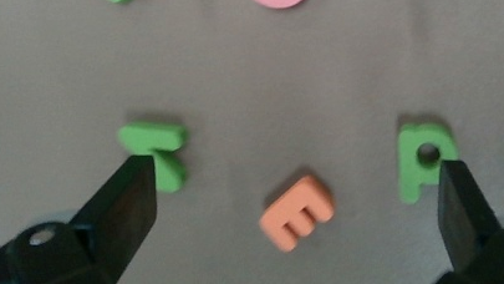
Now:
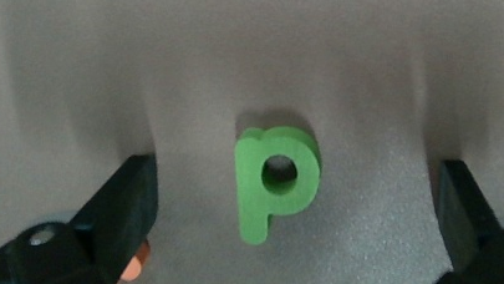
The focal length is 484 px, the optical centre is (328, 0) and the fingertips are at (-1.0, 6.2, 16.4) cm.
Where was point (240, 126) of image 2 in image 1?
[401, 122]
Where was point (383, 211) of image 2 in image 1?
[501, 186]
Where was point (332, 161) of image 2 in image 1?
[465, 149]
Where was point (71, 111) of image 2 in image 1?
[286, 107]
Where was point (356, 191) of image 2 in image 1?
[482, 171]
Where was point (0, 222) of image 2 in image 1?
[239, 177]
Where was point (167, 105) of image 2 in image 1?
[352, 106]
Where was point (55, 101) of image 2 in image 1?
[276, 100]
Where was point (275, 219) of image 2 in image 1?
[424, 187]
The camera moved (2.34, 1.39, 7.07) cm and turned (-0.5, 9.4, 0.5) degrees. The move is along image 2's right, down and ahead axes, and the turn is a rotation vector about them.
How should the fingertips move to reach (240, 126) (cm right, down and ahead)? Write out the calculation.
In image 1: (401, 122)
Lens distortion: small
With the camera's turn undone = (401, 122) rotated by (0.5, -9.4, -0.5) degrees = (322, 116)
Disparity in x = 322 - 240 = 82 px
Pixels from centre = 322 - 328 = -6 px
Depth = (focal length · move right - pixels from centre · move ahead) / disparity = (484 · 2.34 - (-6) · 7.07) / 82 = (1132.56 - (-42.42)) / 82 = 1174.98 / 82 = 14.3 cm
Right of the camera = (x - centre x) · depth / focal length = (240 - 328) · 14.3 / 484 = -2.6 cm
Down from the camera = (y - centre y) · depth / focal length = (126 - 0) · 14.3 / 484 = 3.7 cm
From the fingertips = (right, down, depth) - fingertips = (-2.6, 3.7, 14.3) - (-1.0, 6.2, 16.4) = (-1.6, -2.5, -2.1) cm
Is that point where the fingertips would close? no
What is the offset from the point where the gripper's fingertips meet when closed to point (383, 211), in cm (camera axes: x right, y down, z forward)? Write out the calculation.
In image 1: (501, 186)
Lens distortion: small
With the camera's turn undone = (501, 186) rotated by (0.5, -9.4, -0.5) degrees = (417, 172)
Disparity in y = 172 - 211 = -39 px
Pixels from centre = 172 - 0 = 172 px
Depth = (focal length · move down - pixels from centre · move ahead) / disparity = (484 · 1.39 - 172 · 7.07) / (-39) = (672.76 - 1216.04) / (-39) = -543.28 / (-39) = 13.9 cm
Right of the camera = (x - centre x) · depth / focal length = (383 - 328) · 13.9 / 484 = 1.6 cm
Down from the camera = (y - centre y) · depth / focal length = (211 - 0) · 13.9 / 484 = 6.1 cm
From the fingertips = (right, down, depth) - fingertips = (1.6, 6.1, 13.9) - (-1.0, 6.2, 16.4) = (2.6, -0.1, -2.5) cm
Is that point where the fingertips would close? maybe
